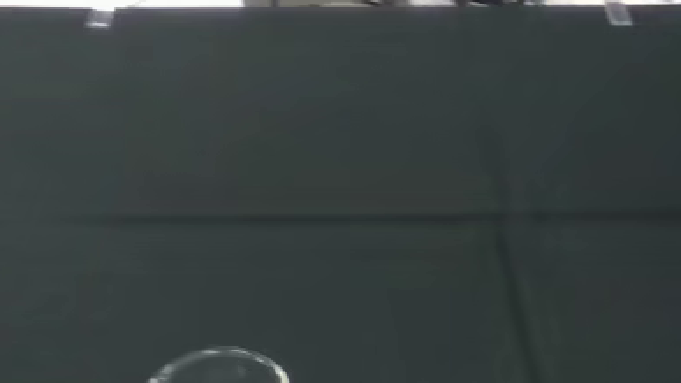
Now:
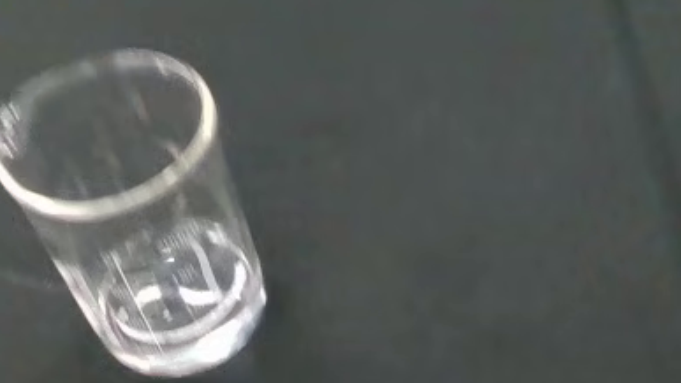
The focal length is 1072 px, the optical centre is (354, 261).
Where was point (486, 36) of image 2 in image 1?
[437, 348]
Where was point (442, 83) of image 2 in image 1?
[407, 378]
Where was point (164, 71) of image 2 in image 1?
[252, 361]
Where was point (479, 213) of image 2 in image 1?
out of view
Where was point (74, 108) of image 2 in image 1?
[192, 378]
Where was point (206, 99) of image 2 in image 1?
[279, 381]
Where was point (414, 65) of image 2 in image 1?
[388, 363]
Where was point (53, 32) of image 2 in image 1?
[136, 313]
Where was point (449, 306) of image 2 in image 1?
out of view
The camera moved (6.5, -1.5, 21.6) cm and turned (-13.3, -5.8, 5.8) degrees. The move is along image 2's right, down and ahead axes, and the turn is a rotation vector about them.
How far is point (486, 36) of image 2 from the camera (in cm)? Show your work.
Same point in image 1: (437, 348)
Lens distortion: small
With the camera's turn undone = (437, 348) rotated by (13.3, 5.8, -5.8) degrees = (545, 83)
Parallax in x = 545 - 486 = 59 px
Pixels from centre = 545 - 354 = 191 px
Depth = (focal length · move right - pixels from centre · move ahead) / parallax = (1072 · 6.5 - 191 · 21.6) / 59 = (6968 - 4125.6) / 59 = 2842.4 / 59 = 48.2 cm
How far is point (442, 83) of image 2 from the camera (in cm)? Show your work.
Same point in image 1: (407, 378)
Lens distortion: small
With the camera's turn undone = (407, 378) rotated by (13.3, 5.8, -5.8) degrees = (516, 116)
Parallax in x = 516 - 442 = 74 px
Pixels from centre = 516 - 354 = 162 px
Depth = (focal length · move right - pixels from centre · move ahead) / parallax = (1072 · 6.5 - 162 · 21.6) / 74 = (6968 - 3499.2) / 74 = 3468.8 / 74 = 46.9 cm
